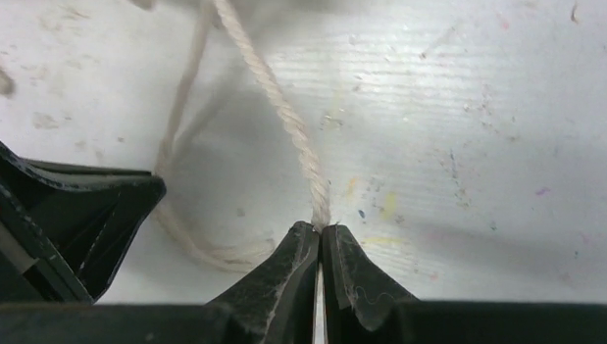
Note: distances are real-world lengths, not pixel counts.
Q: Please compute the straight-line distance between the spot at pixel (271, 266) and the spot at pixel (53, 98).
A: They're about 10.3 in apart.
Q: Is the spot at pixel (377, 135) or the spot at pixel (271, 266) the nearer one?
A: Going with the spot at pixel (271, 266).
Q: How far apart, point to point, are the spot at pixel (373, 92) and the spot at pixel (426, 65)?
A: Looks like 1.1 in.
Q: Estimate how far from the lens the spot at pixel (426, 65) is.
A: 8.0 in from the camera.
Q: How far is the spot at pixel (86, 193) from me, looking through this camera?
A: The spot at pixel (86, 193) sits about 8.0 in away.
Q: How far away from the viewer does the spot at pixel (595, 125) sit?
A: About 7.0 in.
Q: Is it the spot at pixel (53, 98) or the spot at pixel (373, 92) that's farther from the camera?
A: The spot at pixel (53, 98).
